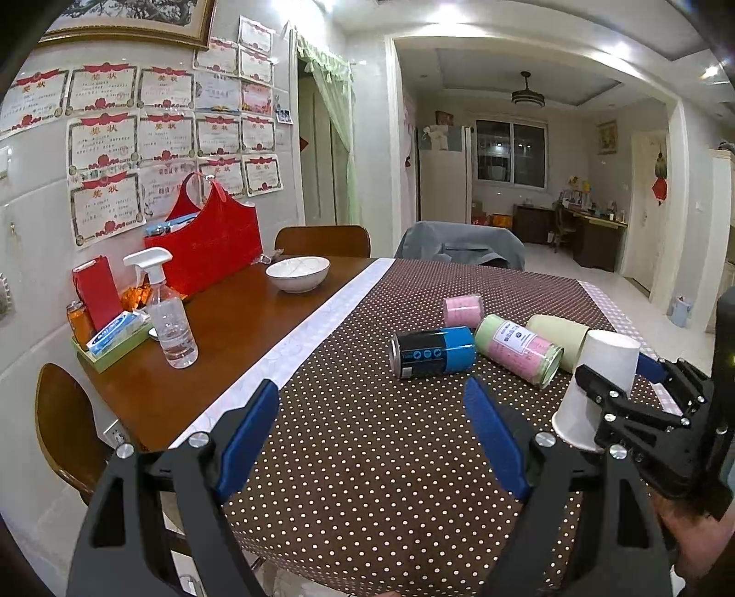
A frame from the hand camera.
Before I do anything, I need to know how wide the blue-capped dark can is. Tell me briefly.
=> Around 6.1 cm, I'd say.
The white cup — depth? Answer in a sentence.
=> It's 15.4 cm away.
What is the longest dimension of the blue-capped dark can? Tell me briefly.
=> 11.8 cm or so.
